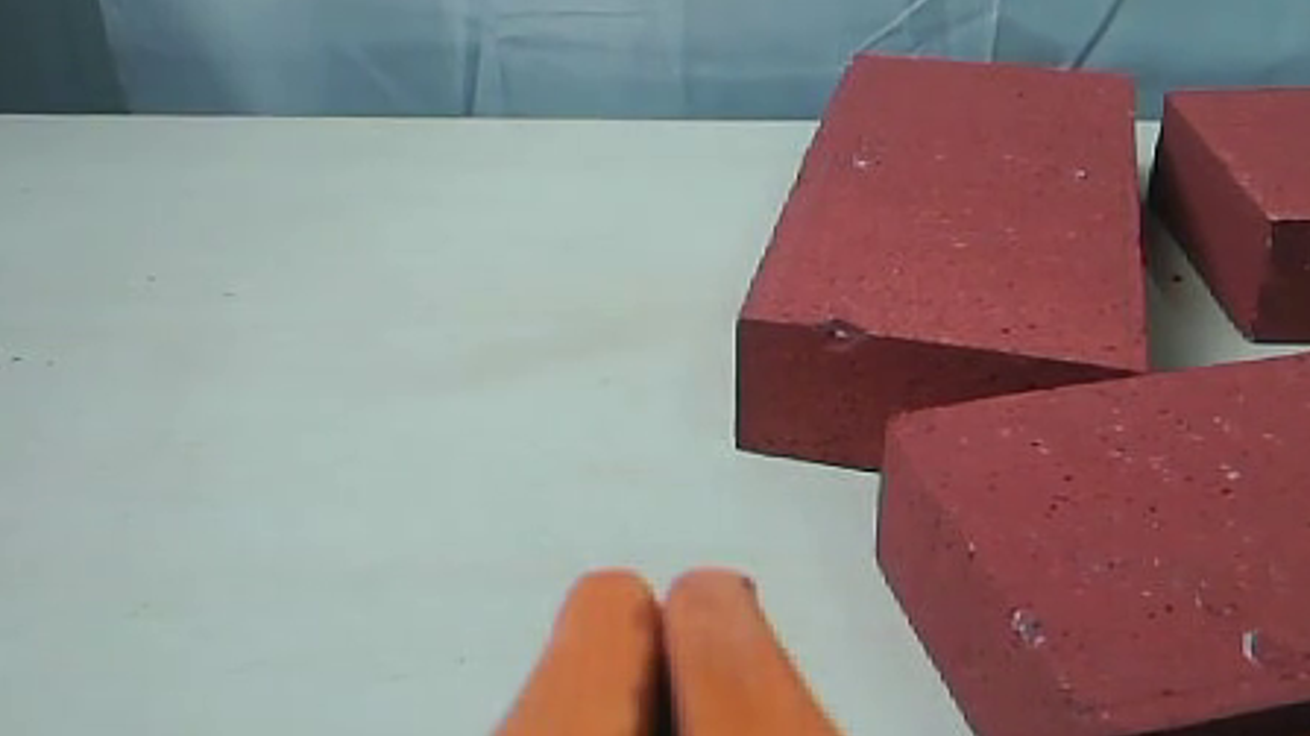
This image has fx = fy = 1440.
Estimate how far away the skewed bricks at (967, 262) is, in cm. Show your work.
Actual size ≈ 12.2 cm
Edge pixels: (760, 262), (1141, 262)
Size in pixels = 1141 − 760 = 381 px
Distance from the camera = focal length × actual size ÷ size in pixels = 1440 × 12.2 ÷ 381 = 46.1 cm
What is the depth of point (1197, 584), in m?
0.330
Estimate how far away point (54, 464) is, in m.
0.457
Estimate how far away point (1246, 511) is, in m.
0.355
